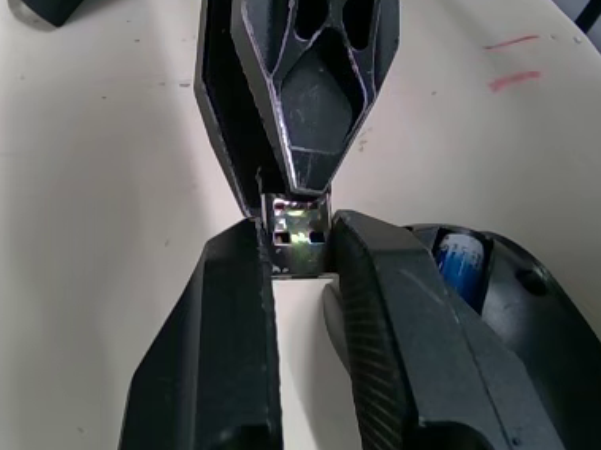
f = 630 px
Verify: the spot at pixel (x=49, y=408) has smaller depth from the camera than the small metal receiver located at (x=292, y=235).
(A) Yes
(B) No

B

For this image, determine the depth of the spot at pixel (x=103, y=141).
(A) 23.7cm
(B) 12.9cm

A

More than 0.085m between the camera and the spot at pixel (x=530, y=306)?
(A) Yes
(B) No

A

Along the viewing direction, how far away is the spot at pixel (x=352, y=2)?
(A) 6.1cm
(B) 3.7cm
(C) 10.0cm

C

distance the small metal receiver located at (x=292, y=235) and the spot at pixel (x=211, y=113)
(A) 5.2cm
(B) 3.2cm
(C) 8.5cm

B

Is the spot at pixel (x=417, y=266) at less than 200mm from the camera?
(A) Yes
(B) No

A

